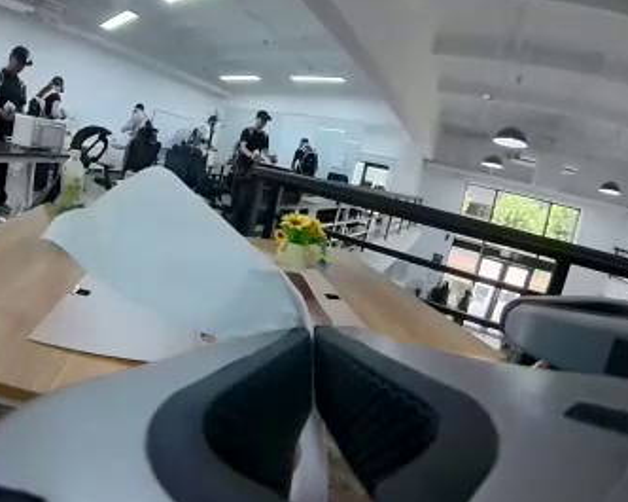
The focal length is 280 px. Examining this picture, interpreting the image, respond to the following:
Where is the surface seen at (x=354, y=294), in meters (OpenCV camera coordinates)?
(0.113, 0.123, 0.808)

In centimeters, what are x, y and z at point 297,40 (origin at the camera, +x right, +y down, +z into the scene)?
(-31.2, -404.6, 457.7)

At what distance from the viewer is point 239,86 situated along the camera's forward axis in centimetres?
583.2

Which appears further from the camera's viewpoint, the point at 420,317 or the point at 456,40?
the point at 456,40

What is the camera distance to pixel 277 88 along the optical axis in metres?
5.642

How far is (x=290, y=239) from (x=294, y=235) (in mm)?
17

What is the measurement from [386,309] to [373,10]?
2.463 m

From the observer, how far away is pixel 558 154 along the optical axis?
16.300 feet

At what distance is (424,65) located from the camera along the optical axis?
12.326 feet

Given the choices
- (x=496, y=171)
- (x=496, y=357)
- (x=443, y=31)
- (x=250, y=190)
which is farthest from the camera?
(x=496, y=171)

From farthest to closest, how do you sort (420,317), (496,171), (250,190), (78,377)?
1. (496,171)
2. (250,190)
3. (420,317)
4. (78,377)

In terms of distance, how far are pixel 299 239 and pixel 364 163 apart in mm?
5179

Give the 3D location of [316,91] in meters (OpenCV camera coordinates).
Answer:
(0.068, -3.373, 5.456)

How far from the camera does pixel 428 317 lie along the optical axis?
75.7 cm

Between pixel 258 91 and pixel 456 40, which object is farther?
pixel 258 91

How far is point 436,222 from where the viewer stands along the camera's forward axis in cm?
115.7

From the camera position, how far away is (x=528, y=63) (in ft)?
10.770

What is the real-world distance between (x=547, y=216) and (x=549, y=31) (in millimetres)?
4183

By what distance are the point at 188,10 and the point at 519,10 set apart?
213.81 inches

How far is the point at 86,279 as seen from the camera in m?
0.491

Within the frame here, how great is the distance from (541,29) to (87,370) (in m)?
5.295

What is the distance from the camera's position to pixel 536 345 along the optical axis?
123mm
